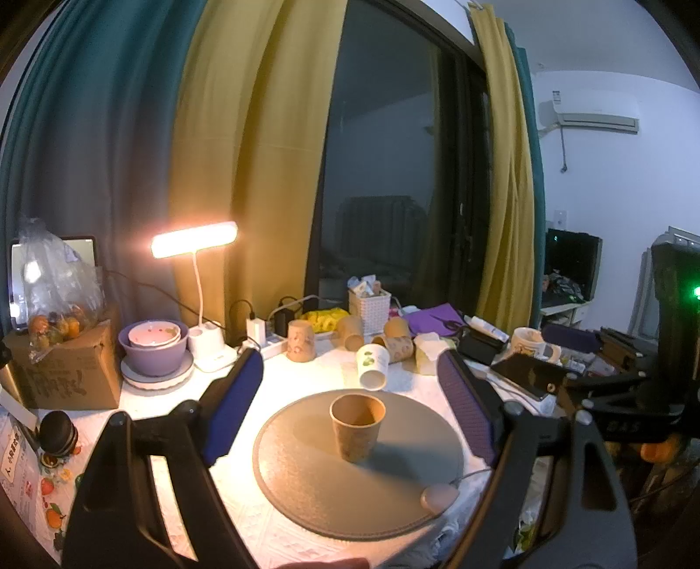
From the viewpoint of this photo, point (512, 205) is 107.7 cm away.
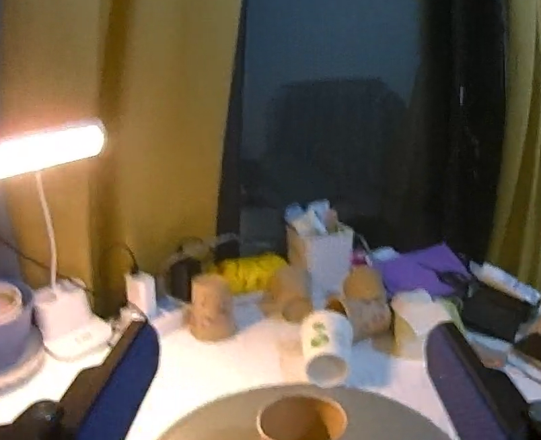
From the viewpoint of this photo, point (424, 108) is 129.5 cm away.
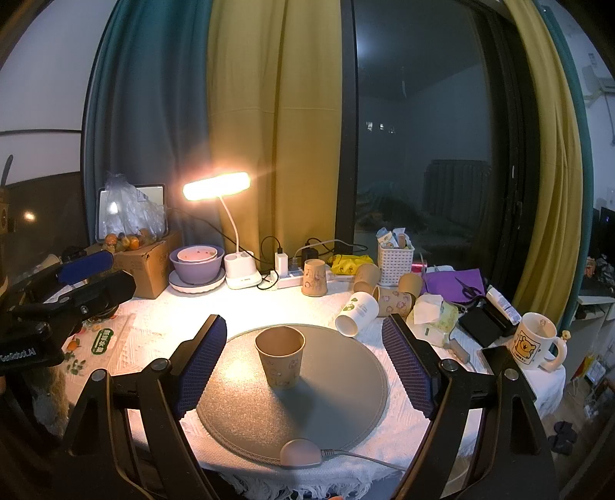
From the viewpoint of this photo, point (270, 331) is 34.8 cm away.
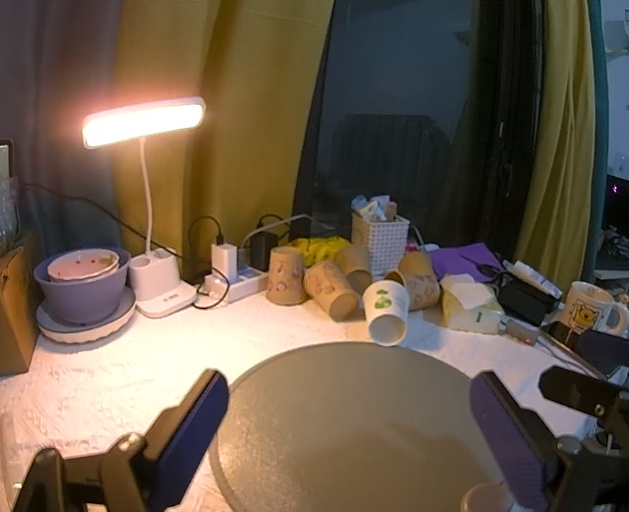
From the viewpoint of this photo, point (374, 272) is 69.6 cm away.
